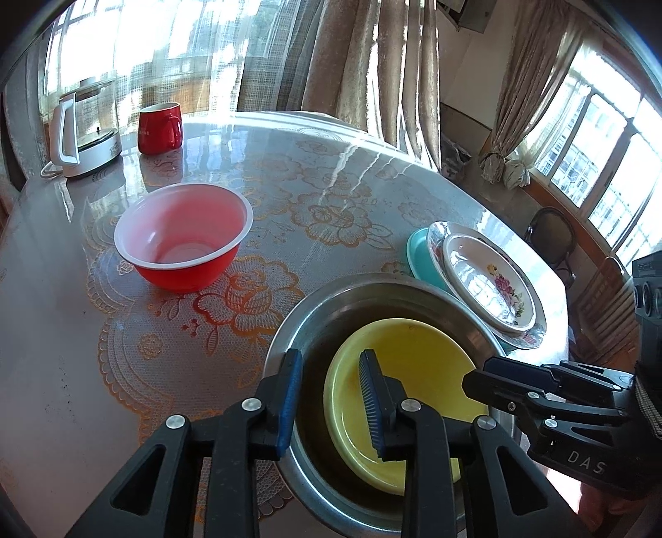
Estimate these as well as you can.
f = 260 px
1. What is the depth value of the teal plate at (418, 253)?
In this image, the depth of the teal plate at (418, 253) is roughly 28.4 cm.
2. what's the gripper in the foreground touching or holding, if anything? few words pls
yellow bowl's rim, between its jaws
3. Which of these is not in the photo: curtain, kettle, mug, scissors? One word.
Scissors
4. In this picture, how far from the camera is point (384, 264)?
The picture puts point (384, 264) at a depth of 27.6 cm.
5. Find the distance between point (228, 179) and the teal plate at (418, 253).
In the real scene, point (228, 179) and the teal plate at (418, 253) are separated by 27.3 cm, point to point.
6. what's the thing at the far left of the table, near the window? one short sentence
It's a white electric kettle with a clear upper part.
